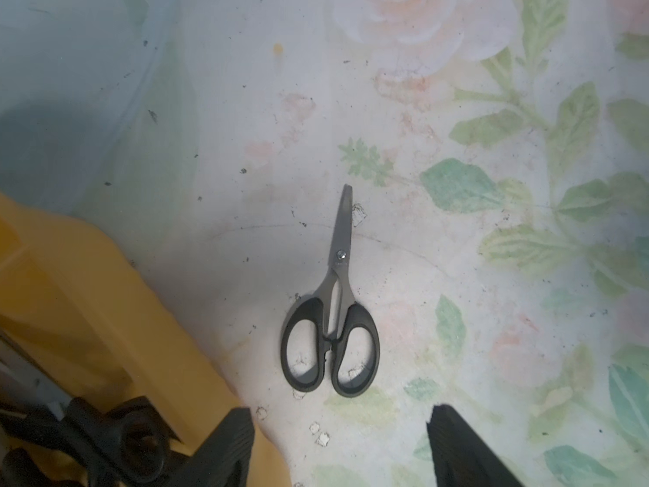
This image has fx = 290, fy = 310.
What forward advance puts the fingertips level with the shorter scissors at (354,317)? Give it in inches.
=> About 3.0in, forward only.
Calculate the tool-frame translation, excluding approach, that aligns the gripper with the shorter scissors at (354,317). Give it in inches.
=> Go 0.3in to the right and 1.1in down.
